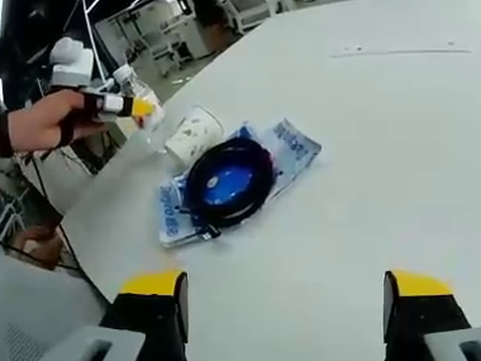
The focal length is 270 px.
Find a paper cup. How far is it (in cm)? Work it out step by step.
Pixel: (199, 131)
Edge pixels: (168, 155), (215, 118)
Size in the image = sqrt((215 - 168)**2 + (155 - 118)**2) = 60 px
Actual size ~ 8.9 cm
Depth = focal length * actual size / size in the image = 270 * 8.9 / 60 = 40.0 cm
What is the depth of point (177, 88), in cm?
343.4
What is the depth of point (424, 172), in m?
0.245
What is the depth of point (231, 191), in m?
0.303
